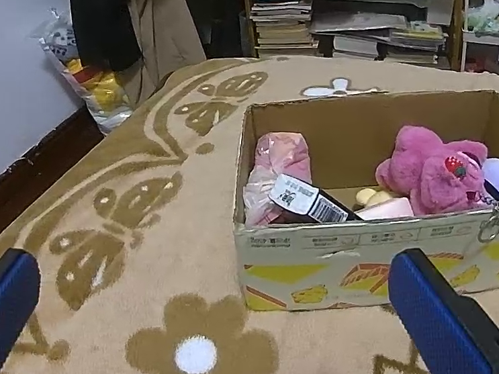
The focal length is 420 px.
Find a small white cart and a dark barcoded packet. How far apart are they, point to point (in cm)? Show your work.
Small white cart: at (493, 4), depth ~ 101.5 cm
Dark barcoded packet: at (305, 199), depth ~ 24.5 cm
Difference in the image plane ~ 91.0 cm
Depth difference = 101.5 - 24.5 = 77.0 cm
Distance = sqrt(difference in the image plane**2 + depth difference**2) = sqrt(91.0**2 + 77.0**2) = 119.2 cm
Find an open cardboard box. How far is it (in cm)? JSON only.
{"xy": [332, 274], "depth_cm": 27.4}
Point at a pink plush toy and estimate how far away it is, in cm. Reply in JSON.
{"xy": [426, 168], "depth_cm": 27.7}
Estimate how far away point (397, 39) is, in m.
1.199
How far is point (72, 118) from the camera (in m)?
1.444
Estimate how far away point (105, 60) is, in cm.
124.5
